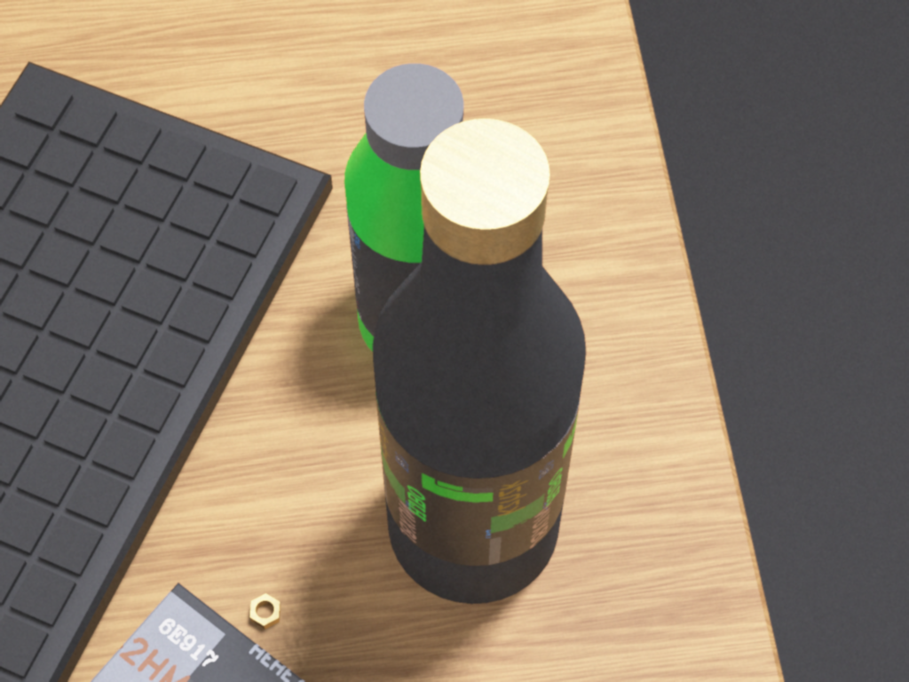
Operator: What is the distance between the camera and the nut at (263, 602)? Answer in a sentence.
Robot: Relative to the camera, the nut at (263, 602) sits at a depth of 60.8 cm.
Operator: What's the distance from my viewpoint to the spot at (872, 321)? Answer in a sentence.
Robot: Relative to the camera, the spot at (872, 321) sits at a depth of 151.8 cm.
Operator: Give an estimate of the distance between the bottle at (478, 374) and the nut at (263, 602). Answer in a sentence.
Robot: The actual distance between the bottle at (478, 374) and the nut at (263, 602) is close to 17.7 cm.
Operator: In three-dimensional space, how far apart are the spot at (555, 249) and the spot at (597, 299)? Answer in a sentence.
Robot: In the real scene, the spot at (555, 249) and the spot at (597, 299) are separated by 2.6 cm, point to point.
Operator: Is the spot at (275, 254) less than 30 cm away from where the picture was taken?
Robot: No
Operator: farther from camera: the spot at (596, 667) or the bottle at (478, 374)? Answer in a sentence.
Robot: Of the spot at (596, 667) and the bottle at (478, 374), the camera is farther from the spot at (596, 667).
